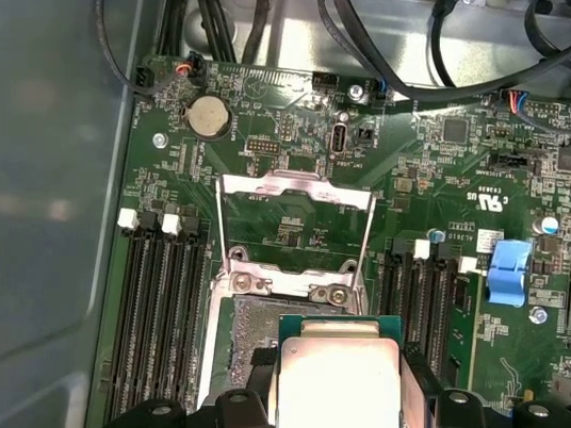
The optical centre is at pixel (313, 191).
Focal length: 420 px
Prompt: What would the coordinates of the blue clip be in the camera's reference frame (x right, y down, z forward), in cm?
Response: [9.4, 3.8, 20.1]

